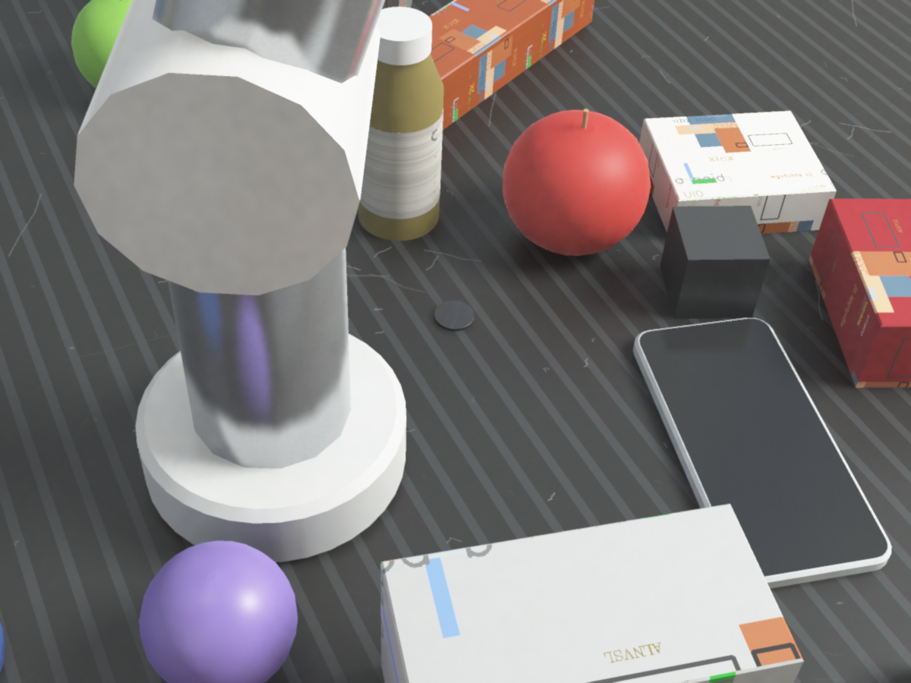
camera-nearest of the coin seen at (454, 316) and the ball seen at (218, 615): The ball
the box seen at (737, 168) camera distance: 64.5 cm
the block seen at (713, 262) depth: 57.7 cm
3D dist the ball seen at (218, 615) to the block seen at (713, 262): 29.2 cm
